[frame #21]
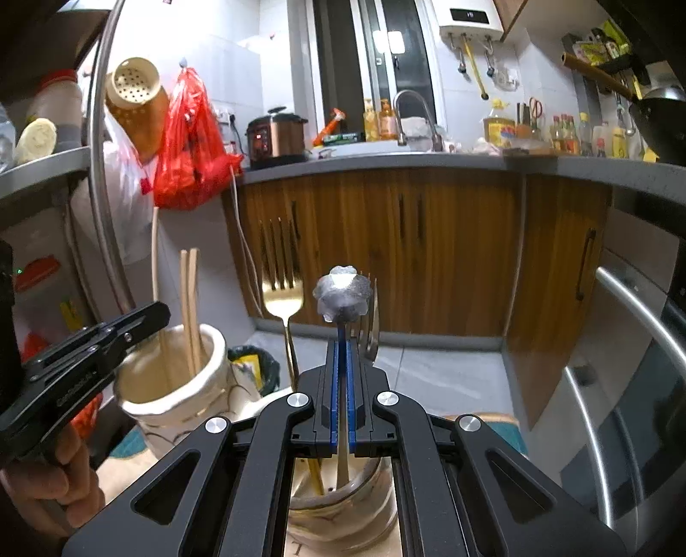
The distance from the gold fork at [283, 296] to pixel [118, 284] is 16.8 inches.
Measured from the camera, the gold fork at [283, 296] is 6.1 inches away.
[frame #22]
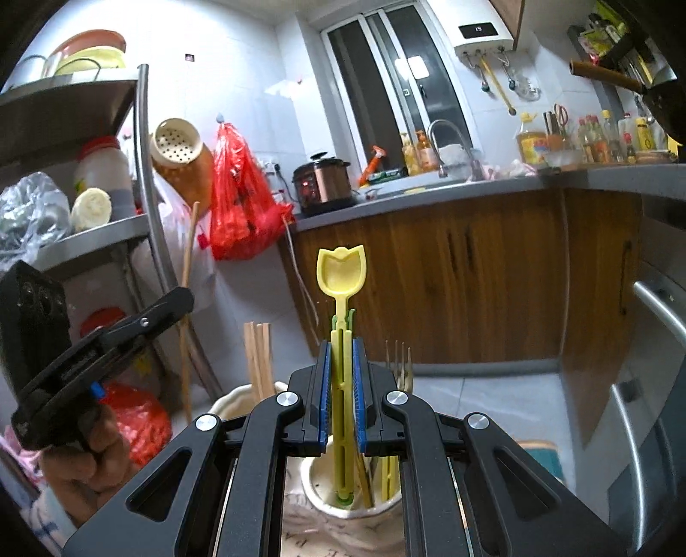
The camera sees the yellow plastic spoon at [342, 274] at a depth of 5.3 inches.
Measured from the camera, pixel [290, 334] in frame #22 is 50.0 inches away.
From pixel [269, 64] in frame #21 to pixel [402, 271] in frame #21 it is 55.7 inches.
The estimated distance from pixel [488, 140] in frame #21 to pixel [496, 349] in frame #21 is 38.9 inches.
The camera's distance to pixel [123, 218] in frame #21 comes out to 19.2 inches.
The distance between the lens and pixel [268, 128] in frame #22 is 47.9 inches.
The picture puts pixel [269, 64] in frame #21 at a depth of 43.6 inches.
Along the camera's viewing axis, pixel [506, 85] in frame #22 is 35.6 inches out.
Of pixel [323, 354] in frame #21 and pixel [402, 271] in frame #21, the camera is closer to pixel [402, 271] in frame #21.
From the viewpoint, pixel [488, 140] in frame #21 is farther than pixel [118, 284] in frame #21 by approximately 25.8 inches.
